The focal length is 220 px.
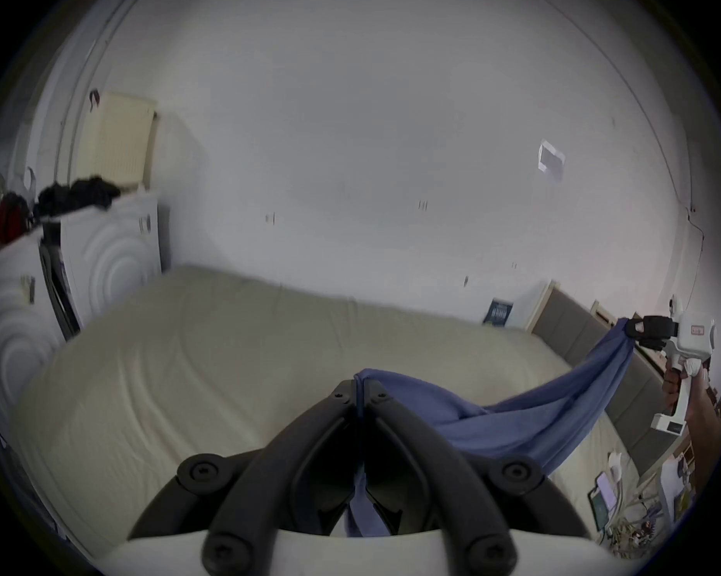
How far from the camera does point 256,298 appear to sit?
0.804 meters

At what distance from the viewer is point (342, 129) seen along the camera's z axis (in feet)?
2.478

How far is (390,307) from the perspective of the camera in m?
1.005

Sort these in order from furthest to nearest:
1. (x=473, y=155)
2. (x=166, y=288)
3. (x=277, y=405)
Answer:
(x=473, y=155) → (x=166, y=288) → (x=277, y=405)

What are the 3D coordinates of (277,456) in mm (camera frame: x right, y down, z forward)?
(-25, 51, 50)

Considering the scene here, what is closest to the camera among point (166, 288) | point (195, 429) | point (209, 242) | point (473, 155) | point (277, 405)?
point (195, 429)

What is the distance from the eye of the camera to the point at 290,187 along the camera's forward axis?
853mm

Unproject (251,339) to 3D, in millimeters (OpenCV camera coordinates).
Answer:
(-322, 153, 590)

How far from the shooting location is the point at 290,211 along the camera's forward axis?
0.895m

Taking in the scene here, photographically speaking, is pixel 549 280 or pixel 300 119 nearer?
pixel 300 119

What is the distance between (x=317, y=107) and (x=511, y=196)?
3.254 feet

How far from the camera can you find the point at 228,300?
0.731 m

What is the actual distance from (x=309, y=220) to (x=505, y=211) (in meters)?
0.945

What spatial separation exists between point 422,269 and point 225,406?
933 millimetres

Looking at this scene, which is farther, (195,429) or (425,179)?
(425,179)

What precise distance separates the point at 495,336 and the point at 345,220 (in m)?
0.912

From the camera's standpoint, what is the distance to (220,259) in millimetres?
972

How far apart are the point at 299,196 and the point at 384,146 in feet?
1.374

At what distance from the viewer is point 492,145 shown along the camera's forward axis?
2.517 feet

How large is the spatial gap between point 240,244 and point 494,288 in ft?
4.345

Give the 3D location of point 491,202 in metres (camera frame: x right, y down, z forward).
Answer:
(0.626, -0.407, 0.883)

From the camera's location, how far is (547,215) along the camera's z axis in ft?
2.928
